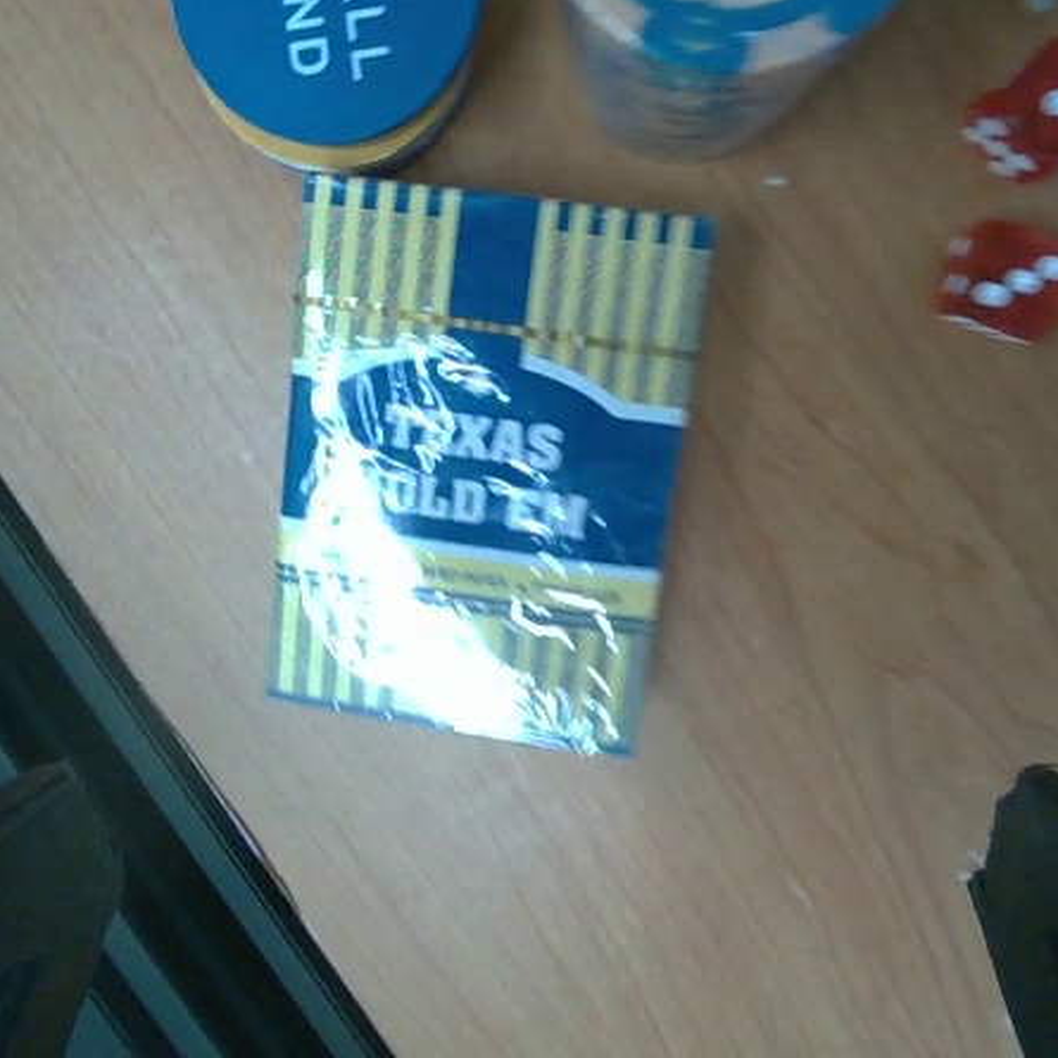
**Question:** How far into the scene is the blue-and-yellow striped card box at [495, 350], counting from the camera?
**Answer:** 14.7 centimeters

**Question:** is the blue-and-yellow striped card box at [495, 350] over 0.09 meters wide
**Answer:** No

